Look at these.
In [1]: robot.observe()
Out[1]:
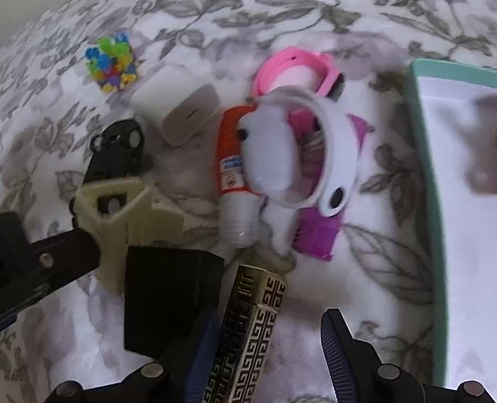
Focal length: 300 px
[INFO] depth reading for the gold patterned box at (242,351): 11 centimeters
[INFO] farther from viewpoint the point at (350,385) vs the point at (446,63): the point at (446,63)
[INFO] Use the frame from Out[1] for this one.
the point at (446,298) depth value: 9 centimeters
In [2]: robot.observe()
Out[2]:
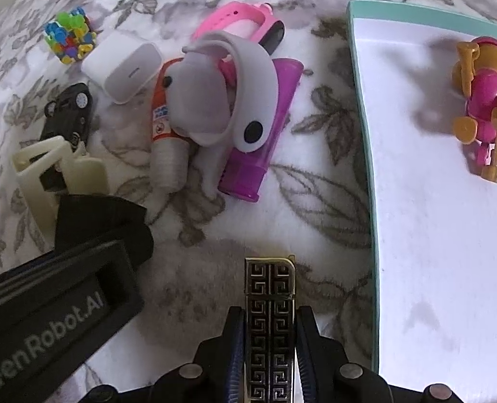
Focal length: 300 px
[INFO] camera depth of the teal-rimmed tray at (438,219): 12 centimeters
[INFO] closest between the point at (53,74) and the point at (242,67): the point at (242,67)
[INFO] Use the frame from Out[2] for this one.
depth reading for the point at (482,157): 11 centimeters
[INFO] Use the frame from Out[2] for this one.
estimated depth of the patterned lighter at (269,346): 10 centimeters
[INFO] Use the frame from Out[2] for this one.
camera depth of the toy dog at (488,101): 9 centimeters
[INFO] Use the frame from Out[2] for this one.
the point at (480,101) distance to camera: 10 centimeters
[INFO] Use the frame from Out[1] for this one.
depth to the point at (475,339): 10 centimeters
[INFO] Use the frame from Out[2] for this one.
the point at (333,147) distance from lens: 14 centimeters
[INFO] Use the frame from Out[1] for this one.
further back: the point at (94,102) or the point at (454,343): the point at (94,102)
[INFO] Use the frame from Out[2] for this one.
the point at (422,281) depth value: 11 centimeters
